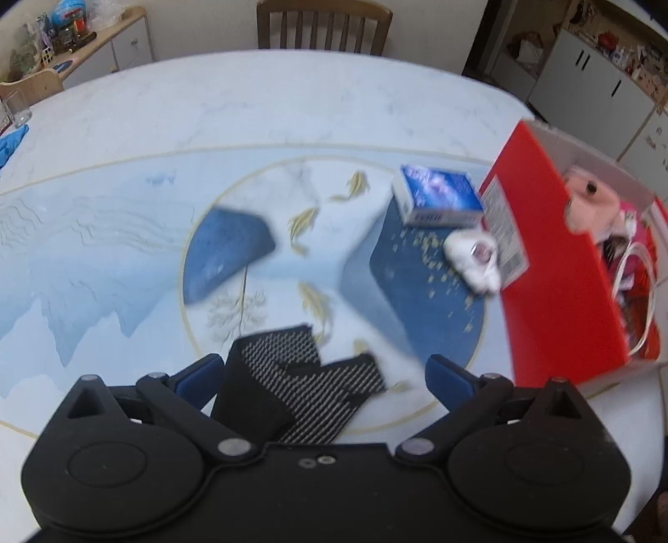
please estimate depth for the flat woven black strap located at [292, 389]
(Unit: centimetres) I'd say 17.2 centimeters.
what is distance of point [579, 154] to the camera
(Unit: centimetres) 20.2 centimeters.
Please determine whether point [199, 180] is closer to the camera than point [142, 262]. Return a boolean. False
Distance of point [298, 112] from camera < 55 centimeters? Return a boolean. True
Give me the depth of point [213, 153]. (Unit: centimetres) The depth is 26.9 centimeters.
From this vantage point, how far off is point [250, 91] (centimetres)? 33.0 centimeters or so.
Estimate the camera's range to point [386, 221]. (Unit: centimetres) I'd estimate 24.9 centimeters.
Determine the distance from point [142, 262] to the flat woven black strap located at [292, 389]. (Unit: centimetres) It's about 14.9 centimeters.
